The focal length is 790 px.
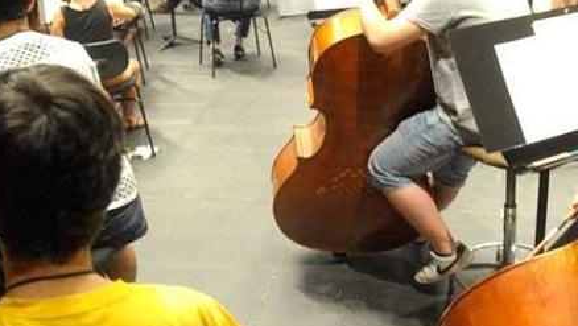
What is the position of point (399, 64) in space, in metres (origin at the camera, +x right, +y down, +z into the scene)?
(0.43, -0.39, 3.07)

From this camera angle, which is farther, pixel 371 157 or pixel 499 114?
pixel 371 157

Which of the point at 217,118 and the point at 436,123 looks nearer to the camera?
the point at 436,123

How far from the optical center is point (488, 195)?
4.20 m

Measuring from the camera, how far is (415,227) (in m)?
3.28

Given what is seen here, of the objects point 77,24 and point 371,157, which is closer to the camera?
point 371,157

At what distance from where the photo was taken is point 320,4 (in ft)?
14.6

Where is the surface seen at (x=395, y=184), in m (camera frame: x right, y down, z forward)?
(0.42, 0.08, 3.09)

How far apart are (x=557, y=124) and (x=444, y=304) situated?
45.1 inches

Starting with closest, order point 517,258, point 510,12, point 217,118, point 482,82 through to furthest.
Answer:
1. point 482,82
2. point 510,12
3. point 517,258
4. point 217,118

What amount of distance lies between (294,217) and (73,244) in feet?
7.38

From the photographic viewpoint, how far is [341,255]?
3723mm

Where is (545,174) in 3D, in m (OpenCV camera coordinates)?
(0.95, 0.04, 2.91)

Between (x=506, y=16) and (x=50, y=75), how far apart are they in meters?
2.04

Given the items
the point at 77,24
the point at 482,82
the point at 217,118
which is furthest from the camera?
the point at 217,118

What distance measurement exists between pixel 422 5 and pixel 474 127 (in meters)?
0.48

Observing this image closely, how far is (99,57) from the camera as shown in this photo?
4420 mm

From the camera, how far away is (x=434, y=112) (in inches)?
119

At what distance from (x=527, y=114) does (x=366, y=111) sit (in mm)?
838

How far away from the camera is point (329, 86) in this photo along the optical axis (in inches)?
121

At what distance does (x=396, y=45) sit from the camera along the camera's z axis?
2885mm

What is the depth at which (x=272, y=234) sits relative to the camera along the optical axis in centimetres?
396

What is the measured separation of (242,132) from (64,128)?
402 centimetres
